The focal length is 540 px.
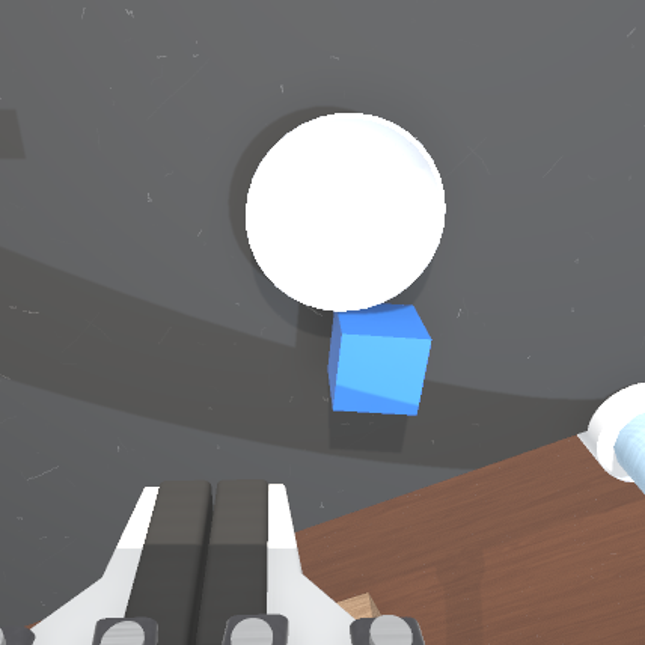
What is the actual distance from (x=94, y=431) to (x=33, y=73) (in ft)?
0.913

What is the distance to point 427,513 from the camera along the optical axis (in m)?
1.652

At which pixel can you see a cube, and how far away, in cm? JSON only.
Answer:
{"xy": [377, 359], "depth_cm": 37.2}

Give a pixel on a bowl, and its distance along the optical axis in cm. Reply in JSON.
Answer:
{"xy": [345, 211], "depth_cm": 38.6}

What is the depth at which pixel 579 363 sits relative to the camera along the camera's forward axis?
45.1cm

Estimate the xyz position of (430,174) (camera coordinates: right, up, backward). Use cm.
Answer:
(6.9, 9.6, -35.7)

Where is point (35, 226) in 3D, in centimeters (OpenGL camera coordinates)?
(-20.7, 6.9, -38.1)

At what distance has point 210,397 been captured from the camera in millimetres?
446

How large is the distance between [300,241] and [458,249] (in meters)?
0.117

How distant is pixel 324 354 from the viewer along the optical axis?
43.6 cm

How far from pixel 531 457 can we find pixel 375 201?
1402 mm

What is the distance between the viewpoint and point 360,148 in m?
0.365

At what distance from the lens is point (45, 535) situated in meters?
0.499

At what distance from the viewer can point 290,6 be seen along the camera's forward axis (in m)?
0.336

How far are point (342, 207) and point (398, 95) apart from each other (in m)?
0.080

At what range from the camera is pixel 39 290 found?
40.1 cm
